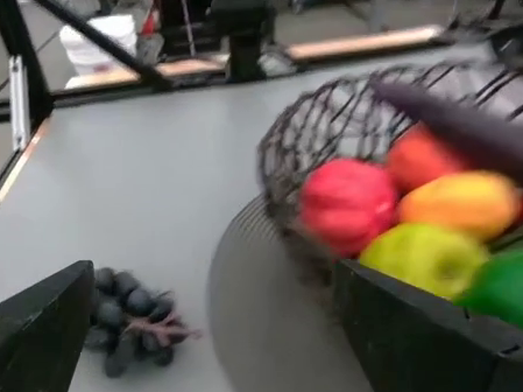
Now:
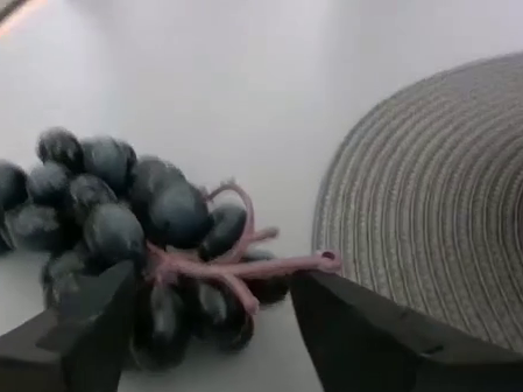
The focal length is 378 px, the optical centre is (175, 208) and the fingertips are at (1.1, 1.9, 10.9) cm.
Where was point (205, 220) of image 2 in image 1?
[152, 304]
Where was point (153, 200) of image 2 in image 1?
[127, 296]
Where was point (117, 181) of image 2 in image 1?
[108, 287]
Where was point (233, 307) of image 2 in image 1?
[157, 345]
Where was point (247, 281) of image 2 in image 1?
[169, 334]
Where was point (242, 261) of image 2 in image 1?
[166, 325]
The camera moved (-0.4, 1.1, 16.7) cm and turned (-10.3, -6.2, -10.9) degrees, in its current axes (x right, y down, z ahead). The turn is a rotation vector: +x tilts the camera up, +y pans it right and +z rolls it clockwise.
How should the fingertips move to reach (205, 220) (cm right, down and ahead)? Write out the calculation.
Same point in image 1: (152, 304)
Lens distortion: small
Corrected for the turn = (152, 304) rotated by (10.3, 6.2, 10.9) degrees = (182, 232)
Parallax in x = 182 - 205 = -23 px
Pixels from centre = 182 - 175 = 7 px
Depth = (focal length * move right - pixels from centre * move ahead) / parallax = (378 * (-0.4) - 7 * 16.7) / (-23) = (-151.2 - 116.9) / (-23) = -268.1 / (-23) = 11.7 cm
Right of the camera = (x - centre x) * depth / focal length = (205 - 175) * 11.7 / 378 = 0.9 cm
Down from the camera = (y - centre y) * depth / focal length = (220 - 208) * 11.7 / 378 = 0.4 cm
From the fingertips = (right, down, depth) - fingertips = (0.9, 0.4, 11.7) - (1.1, 1.9, 10.9) = (-0.2, -1.5, 0.8) cm
Would closing now pinch that exact spot? maybe
